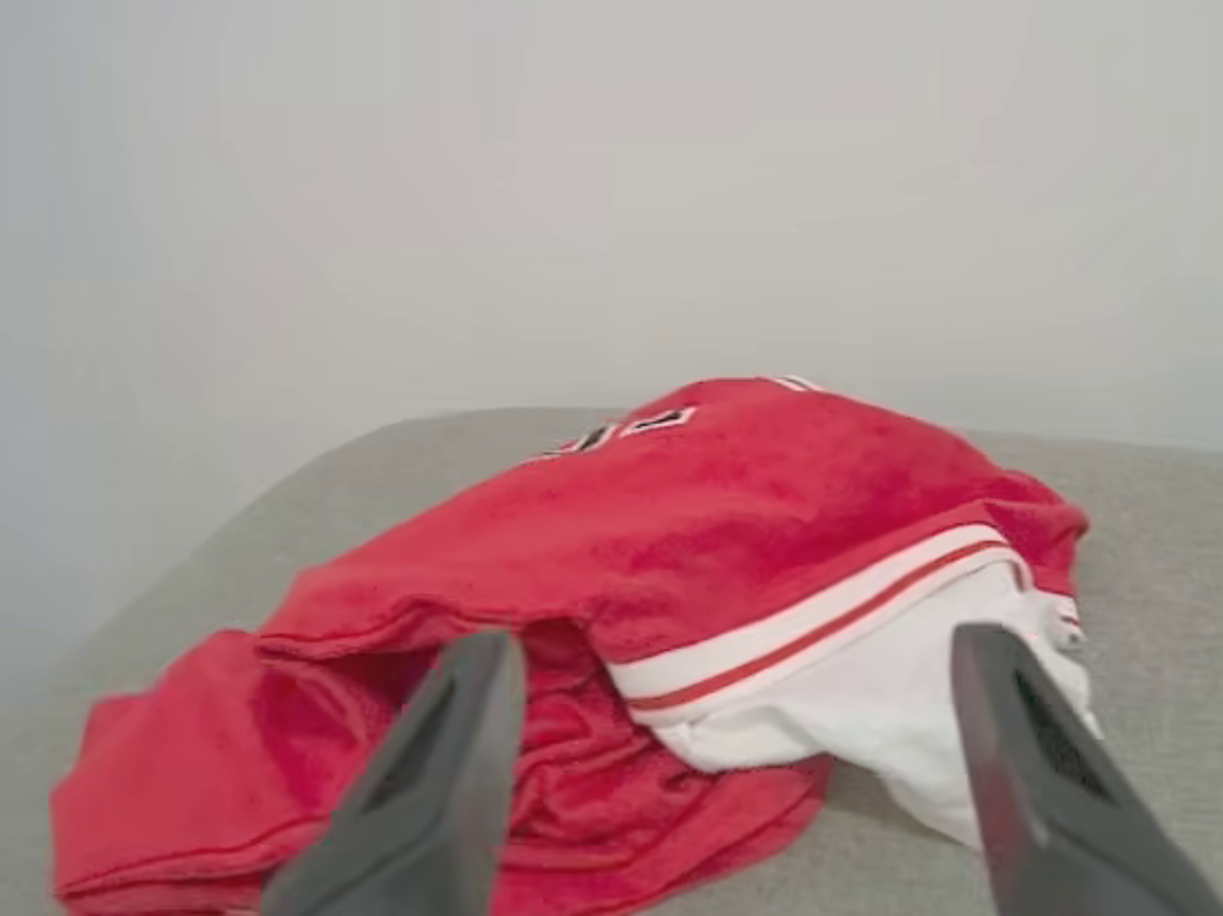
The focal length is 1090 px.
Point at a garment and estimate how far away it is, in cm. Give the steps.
Location: (729, 561)
Edge pixels: (62, 783), (1070, 557)
Span in pixels = √((1070 - 62)² + (783 - 557)²) = 1033 px
Real span ≈ 28.2 cm
Distance = focal length × real span / span in pixels = 1090 × 28.2 / 1033 = 29.8 cm
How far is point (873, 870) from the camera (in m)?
0.262
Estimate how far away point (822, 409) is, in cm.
31.8
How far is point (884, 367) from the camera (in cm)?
63.5
